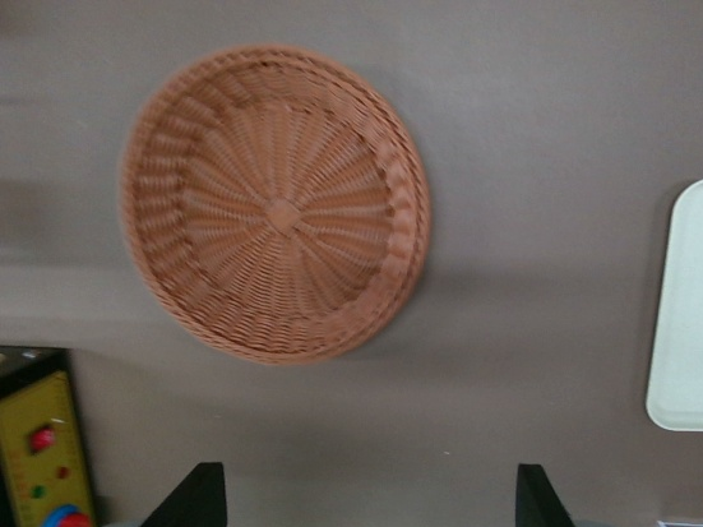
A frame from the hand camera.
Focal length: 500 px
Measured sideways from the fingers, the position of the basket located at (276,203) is 122 mm to the left.
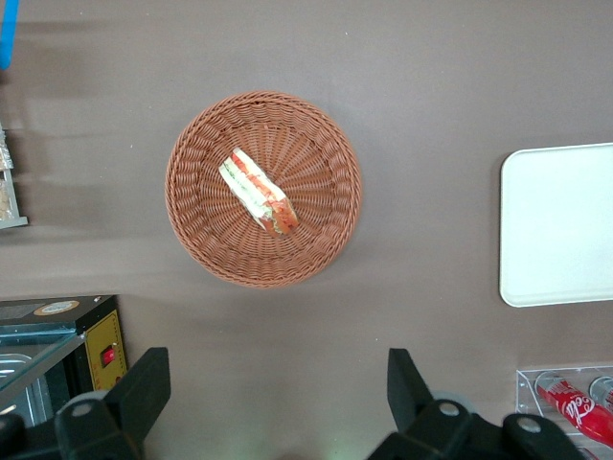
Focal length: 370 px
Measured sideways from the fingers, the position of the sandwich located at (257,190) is 56 mm to the left.
